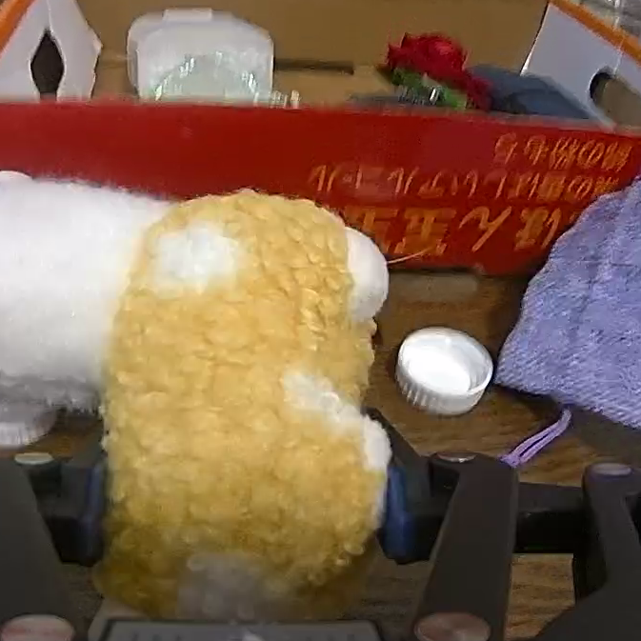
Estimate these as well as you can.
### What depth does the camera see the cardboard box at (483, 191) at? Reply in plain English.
Looks like 244 mm.

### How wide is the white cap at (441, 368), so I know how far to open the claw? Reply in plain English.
About 30 mm across.

